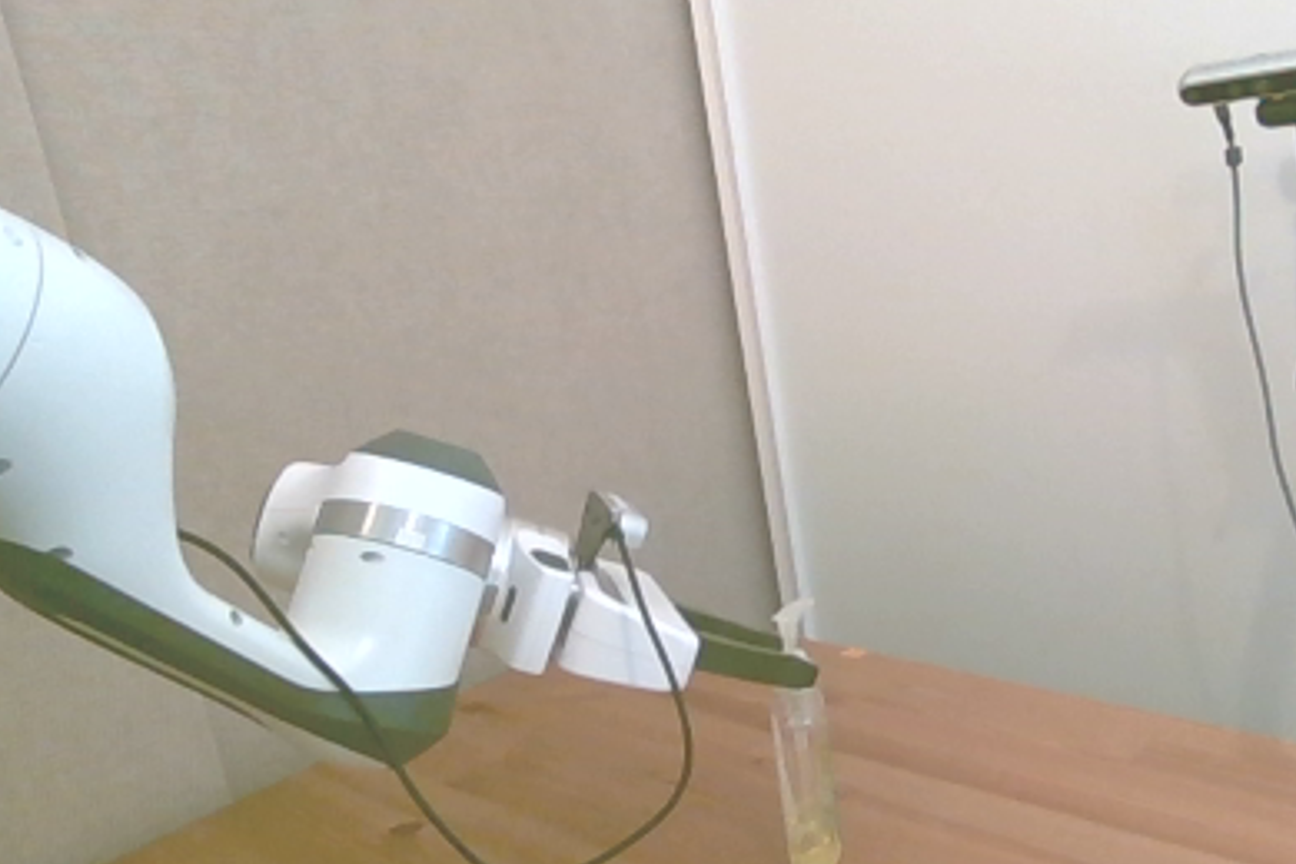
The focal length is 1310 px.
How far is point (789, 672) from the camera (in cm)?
86.3
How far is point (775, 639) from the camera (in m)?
0.92
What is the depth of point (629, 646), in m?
0.76
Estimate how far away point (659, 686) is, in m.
0.77
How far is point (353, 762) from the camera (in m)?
0.68
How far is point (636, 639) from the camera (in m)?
0.76
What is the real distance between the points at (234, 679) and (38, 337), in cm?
18.6
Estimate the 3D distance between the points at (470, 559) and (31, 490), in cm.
22.9
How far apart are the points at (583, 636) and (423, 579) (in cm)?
10.7
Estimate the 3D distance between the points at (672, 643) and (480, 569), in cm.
12.0
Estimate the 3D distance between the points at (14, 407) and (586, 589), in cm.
33.2
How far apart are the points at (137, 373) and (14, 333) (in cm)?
5.4
